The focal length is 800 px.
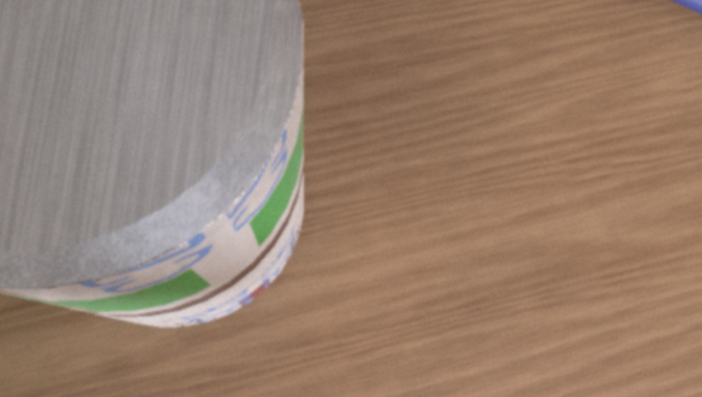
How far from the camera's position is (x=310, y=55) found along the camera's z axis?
23.4 cm

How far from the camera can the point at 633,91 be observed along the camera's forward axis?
238mm

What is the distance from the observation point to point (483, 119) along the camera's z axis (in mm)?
233

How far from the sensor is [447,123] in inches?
9.13

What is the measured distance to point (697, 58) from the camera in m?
0.241

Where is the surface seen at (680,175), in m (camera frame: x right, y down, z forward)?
(0.100, -0.007, 0.233)

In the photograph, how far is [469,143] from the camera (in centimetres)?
23.1

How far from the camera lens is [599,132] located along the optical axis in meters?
0.234

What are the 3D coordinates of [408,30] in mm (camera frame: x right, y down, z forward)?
(17, -50, 237)

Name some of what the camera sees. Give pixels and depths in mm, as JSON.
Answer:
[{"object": "can", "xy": [72, 82], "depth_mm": 102}]

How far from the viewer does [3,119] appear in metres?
0.101
